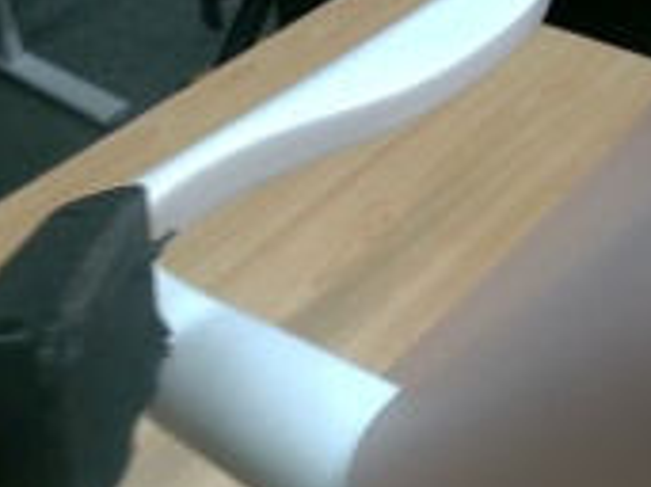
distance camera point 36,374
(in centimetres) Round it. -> approximately 8 centimetres
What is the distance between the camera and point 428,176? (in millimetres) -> approximately 470 millimetres
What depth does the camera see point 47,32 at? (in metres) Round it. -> approximately 2.00 metres
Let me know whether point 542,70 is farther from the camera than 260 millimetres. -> yes
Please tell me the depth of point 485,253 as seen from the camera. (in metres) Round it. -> approximately 0.42 metres
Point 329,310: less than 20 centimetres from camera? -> no
